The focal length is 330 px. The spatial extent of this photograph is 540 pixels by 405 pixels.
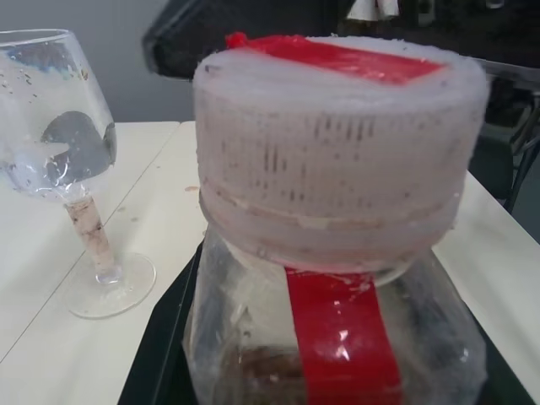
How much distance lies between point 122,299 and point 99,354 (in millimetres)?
46

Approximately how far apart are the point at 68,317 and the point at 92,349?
40 mm

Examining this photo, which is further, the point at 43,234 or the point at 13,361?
the point at 43,234

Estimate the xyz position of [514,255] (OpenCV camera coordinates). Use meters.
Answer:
(0.205, 0.042, 0.275)

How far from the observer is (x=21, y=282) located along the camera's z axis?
0.910 ft

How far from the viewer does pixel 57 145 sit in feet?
0.613

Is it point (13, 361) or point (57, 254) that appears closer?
point (13, 361)

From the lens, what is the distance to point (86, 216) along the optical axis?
0.225m

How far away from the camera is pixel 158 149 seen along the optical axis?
495 millimetres

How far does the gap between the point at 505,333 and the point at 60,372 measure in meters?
0.291

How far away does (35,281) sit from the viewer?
0.277 metres

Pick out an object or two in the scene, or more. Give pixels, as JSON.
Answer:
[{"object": "wine glass", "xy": [62, 143]}]

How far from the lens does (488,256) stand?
276mm

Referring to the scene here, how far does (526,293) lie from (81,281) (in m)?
0.347

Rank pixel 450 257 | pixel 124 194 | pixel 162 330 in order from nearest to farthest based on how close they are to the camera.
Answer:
pixel 162 330, pixel 450 257, pixel 124 194

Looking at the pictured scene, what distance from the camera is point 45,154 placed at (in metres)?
0.187

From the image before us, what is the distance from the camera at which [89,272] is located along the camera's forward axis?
0.283 metres

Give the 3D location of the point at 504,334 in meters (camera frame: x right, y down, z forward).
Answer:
(0.156, 0.086, 0.217)
